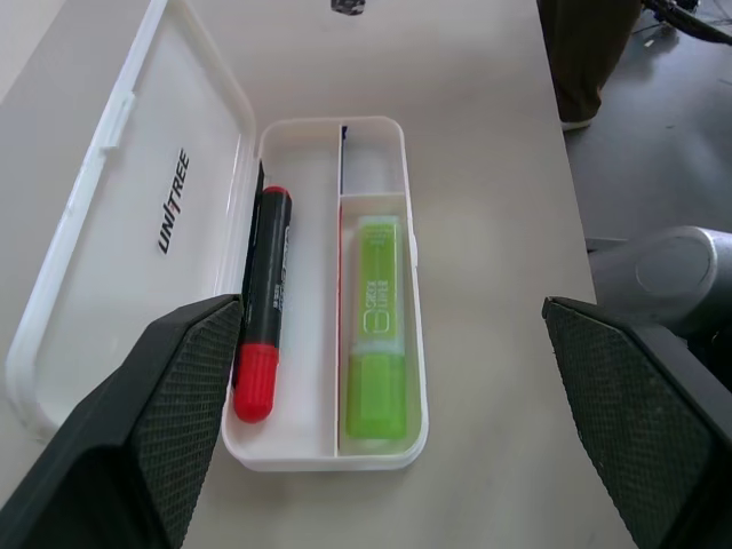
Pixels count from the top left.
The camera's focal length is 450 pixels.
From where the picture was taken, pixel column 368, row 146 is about 27.8 cm away.
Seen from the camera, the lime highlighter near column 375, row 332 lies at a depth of 21.0 cm.
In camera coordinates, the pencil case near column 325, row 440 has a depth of 19.2 cm.
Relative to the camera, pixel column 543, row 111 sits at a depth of 29.2 cm.
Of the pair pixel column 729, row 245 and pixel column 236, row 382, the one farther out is pixel column 729, row 245.
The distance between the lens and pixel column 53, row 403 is 11.3 cm.
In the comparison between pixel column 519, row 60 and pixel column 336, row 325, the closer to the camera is pixel column 336, row 325.
